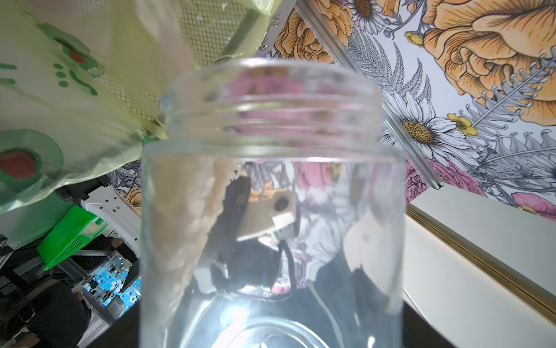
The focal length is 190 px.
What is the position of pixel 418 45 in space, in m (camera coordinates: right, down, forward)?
(0.314, -0.247, 0.417)

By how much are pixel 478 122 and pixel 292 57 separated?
0.551m

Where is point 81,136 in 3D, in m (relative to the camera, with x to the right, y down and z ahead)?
(-0.120, -0.019, 0.123)

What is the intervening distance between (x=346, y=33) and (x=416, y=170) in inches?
22.50

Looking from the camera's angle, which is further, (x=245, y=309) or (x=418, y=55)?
(x=418, y=55)

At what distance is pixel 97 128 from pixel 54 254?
4.015ft

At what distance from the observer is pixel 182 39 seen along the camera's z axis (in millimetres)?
160

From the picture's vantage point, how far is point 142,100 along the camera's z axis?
15.9 cm

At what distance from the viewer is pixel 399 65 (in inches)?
20.04

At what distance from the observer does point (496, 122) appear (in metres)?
0.398

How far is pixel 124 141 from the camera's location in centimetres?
14.4

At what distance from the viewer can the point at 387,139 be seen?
2.555 feet

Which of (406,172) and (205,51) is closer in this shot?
(205,51)

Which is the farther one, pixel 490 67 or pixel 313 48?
pixel 313 48

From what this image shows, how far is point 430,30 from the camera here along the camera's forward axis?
37.1cm

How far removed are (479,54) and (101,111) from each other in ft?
1.743

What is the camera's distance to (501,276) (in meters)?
1.432
